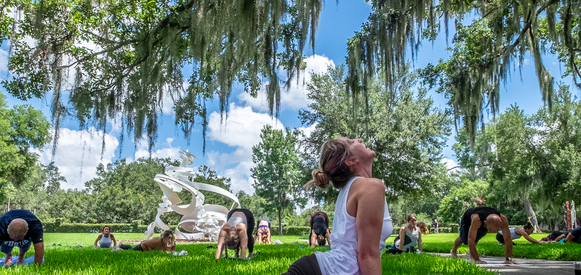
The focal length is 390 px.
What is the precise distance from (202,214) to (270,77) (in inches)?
448

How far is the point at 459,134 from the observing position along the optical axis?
1072cm

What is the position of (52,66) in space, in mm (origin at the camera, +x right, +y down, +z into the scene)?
(-4106, -1214, 6920)

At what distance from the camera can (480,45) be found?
9.64 meters

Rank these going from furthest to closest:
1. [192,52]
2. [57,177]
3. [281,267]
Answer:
[57,177] > [192,52] > [281,267]

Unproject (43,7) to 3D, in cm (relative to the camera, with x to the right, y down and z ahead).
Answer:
(-342, -179, 558)

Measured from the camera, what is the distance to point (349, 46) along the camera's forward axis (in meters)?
8.28

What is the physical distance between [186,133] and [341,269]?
618cm

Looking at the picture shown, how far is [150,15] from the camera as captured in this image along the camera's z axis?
841 centimetres

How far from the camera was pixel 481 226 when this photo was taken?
242 inches

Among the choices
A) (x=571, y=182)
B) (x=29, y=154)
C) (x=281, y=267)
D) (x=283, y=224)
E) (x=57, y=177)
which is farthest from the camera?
(x=57, y=177)

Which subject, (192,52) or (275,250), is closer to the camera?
(192,52)

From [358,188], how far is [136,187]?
181 feet

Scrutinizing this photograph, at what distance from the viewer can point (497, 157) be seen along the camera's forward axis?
2444 cm

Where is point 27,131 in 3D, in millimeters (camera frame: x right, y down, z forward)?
(-20156, -406, 30576)

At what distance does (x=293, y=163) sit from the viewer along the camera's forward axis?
37.5 meters

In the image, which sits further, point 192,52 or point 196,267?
point 192,52

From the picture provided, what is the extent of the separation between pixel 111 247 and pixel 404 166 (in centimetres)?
1498

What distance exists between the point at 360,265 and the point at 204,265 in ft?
11.0

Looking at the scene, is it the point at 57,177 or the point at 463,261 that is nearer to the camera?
the point at 463,261

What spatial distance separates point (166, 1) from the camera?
8.38 metres

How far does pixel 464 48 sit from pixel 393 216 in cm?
5638

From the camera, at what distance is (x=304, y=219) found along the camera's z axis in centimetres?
6070
